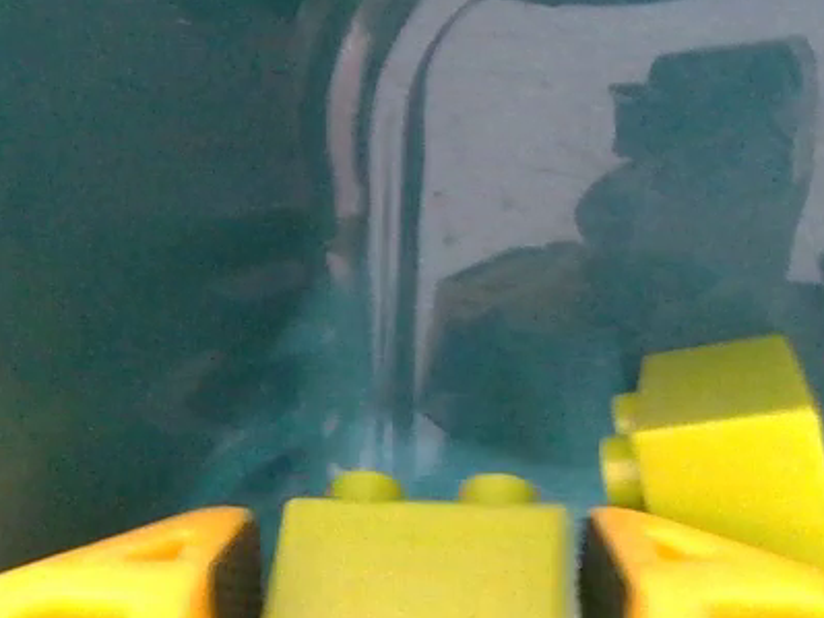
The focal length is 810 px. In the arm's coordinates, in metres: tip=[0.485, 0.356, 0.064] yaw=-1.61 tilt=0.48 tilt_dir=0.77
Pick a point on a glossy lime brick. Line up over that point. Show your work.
Glossy lime brick: at (409, 610)
Spot straight below the gripper: (420, 545)
Offset right in the picture ≈ 0.004 m
Offset up in the picture ≈ -0.001 m
Picture right, in the arm's axes = (cos(yaw), sin(yaw)) = (cos(-1.61), sin(-1.61)) = (-0.039, -0.999)
Picture up, in the arm's axes = (-sin(yaw), cos(yaw)) = (0.999, -0.039)
Move = offset right * picture right + offset up * picture up = 0.004 * (-0.039, -0.999) + (-0.001) * (0.999, -0.039) = (-0.001, -0.004) m
New position = tip + move = (0.485, 0.356) + (-0.001, -0.004) = (0.484, 0.352) m
Length of the move = sqrt((-0.001)^2 + (-0.004)^2) = 0.004 m
Lined up before moving (within 0.02 m)? 0.004 < 0.02, so yes
